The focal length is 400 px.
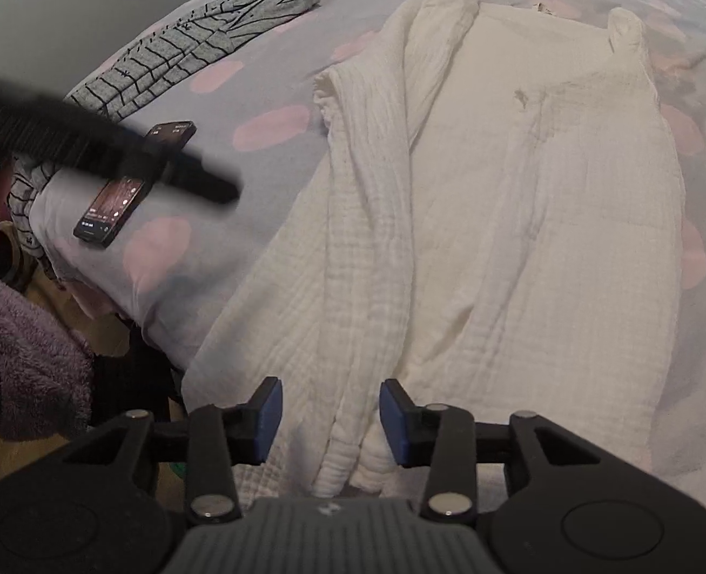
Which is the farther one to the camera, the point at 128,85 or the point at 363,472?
the point at 128,85

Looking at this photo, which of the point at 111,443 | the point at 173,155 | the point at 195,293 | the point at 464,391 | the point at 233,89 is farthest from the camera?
the point at 233,89

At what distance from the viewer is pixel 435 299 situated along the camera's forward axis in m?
0.212

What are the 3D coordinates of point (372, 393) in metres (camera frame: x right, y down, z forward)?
(0.009, 0.051, 0.189)

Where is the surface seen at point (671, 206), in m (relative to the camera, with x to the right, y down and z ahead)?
(0.192, -0.049, 0.184)

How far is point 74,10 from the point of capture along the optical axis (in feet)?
3.305

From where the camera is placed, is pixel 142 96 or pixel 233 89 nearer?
pixel 233 89

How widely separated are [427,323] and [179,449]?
14.9 centimetres

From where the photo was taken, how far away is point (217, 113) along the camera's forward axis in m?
0.379

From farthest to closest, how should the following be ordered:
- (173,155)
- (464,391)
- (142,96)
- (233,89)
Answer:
(142,96) > (233,89) > (464,391) > (173,155)

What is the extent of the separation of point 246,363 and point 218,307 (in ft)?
0.159

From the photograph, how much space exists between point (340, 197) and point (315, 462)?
0.159 meters

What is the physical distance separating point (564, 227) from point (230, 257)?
0.684ft

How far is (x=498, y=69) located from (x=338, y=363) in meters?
0.303

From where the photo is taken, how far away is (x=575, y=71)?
306 mm

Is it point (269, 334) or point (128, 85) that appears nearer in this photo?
point (269, 334)

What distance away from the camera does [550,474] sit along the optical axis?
0.062m

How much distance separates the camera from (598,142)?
222 mm

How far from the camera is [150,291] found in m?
0.271

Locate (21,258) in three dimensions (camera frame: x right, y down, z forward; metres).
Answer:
(-1.143, -0.105, 1.052)

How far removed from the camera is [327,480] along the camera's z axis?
17.3cm

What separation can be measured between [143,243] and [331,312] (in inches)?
7.42

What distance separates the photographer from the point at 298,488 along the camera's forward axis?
0.172 m
